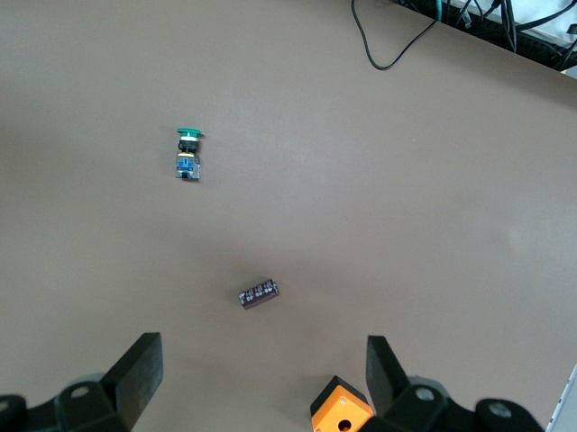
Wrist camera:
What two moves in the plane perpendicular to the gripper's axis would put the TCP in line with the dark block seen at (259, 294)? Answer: left 3.7 cm and down 11.5 cm
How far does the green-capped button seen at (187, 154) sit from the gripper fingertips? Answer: 43.3 cm
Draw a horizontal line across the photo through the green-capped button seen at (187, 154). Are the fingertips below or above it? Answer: below
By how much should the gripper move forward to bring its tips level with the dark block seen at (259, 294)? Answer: 40.0 cm
